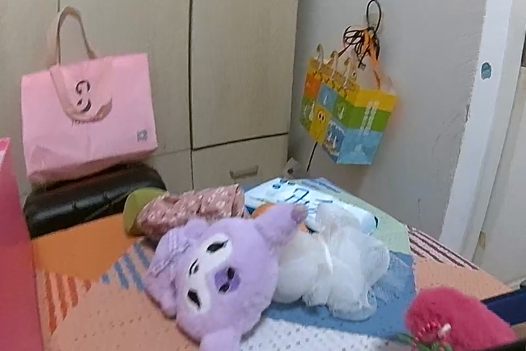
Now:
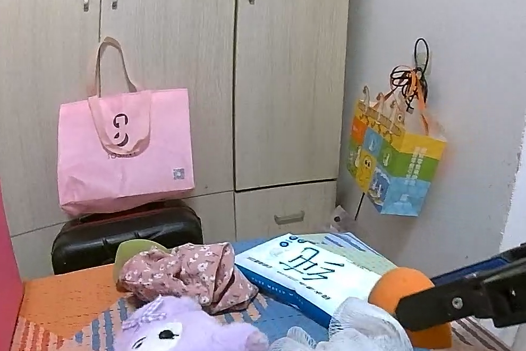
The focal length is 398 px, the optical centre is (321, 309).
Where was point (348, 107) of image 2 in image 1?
[299, 67]
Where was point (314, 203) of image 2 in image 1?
[268, 157]
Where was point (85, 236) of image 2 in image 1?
[54, 203]
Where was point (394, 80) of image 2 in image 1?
[347, 39]
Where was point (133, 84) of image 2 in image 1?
[93, 52]
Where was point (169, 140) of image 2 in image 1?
[131, 104]
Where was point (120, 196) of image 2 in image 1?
[86, 161]
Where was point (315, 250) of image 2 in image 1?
[305, 191]
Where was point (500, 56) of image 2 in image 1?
[451, 17]
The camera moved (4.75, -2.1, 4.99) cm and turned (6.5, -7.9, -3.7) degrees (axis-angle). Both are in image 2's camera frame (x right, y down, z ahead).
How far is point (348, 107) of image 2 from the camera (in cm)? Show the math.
In image 1: (299, 67)
Lens distortion: too large to triangulate
Depth ≈ 110.5 cm
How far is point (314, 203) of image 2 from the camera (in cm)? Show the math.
In image 1: (268, 157)
Lens distortion: too large to triangulate
Depth ≈ 124.5 cm
